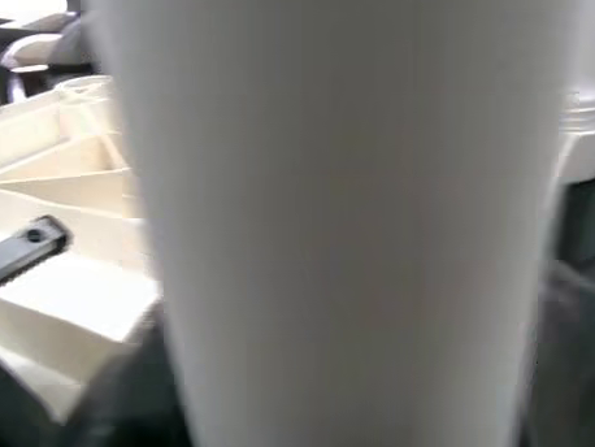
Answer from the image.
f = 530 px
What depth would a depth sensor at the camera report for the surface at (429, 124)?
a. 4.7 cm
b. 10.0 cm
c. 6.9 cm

a.

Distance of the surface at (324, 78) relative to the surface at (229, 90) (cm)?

0.9 cm

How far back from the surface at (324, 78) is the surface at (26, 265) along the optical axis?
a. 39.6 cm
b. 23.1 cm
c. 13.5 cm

c.

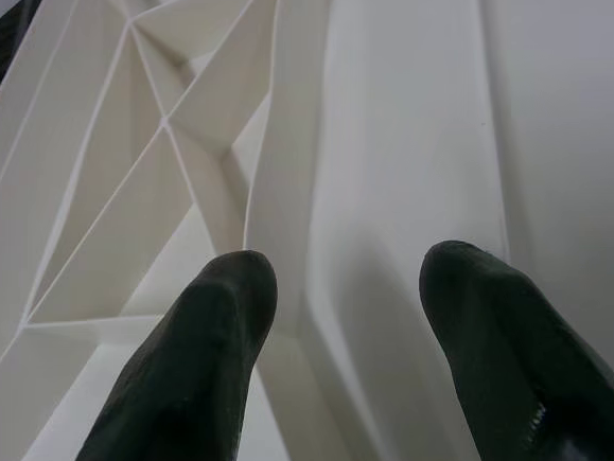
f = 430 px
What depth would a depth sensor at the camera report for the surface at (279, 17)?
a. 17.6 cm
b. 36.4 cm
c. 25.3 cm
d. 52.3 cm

a.

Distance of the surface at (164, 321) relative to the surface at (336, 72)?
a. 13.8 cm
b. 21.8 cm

a.

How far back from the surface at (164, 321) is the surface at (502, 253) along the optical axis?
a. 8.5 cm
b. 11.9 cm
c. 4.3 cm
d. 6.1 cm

c.

